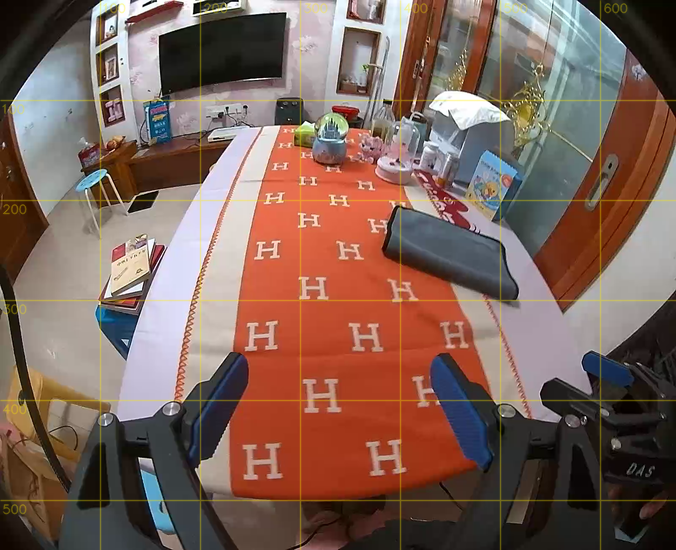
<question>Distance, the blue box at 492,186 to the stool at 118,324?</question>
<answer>119.5cm.</answer>
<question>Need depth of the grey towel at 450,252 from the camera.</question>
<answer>49.2cm.</answer>
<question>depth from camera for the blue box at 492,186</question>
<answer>59.3cm.</answer>
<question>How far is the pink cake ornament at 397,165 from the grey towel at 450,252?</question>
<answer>32.0cm.</answer>
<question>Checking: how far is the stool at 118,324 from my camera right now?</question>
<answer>60.1cm.</answer>
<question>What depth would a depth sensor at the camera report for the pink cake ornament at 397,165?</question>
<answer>65.6cm.</answer>
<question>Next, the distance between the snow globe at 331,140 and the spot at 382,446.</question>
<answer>72.3cm.</answer>
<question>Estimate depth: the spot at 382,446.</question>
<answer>27.5cm.</answer>
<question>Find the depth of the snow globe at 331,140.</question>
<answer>65.5cm.</answer>
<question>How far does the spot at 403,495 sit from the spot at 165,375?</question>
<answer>99.0cm.</answer>
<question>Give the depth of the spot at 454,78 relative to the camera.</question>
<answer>83.3cm.</answer>
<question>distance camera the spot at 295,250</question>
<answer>46.7cm.</answer>
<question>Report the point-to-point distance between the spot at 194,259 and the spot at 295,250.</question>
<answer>19.1cm.</answer>
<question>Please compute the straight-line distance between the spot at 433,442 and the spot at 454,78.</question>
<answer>137.3cm.</answer>
